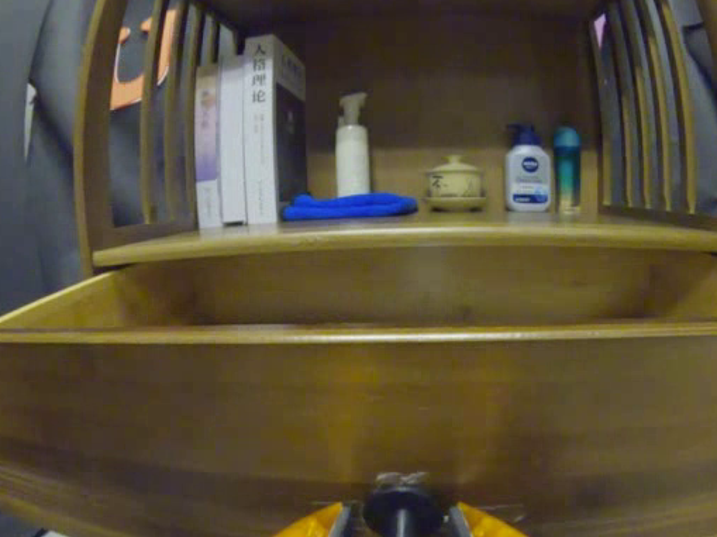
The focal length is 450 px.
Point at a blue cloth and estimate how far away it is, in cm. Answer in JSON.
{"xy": [348, 205], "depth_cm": 48.4}
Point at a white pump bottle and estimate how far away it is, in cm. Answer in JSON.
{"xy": [354, 144], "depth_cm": 54.4}
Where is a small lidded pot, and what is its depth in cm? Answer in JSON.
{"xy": [454, 183], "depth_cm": 52.9}
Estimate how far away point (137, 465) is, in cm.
14.6
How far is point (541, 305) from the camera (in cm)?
37.8
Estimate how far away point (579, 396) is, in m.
0.132
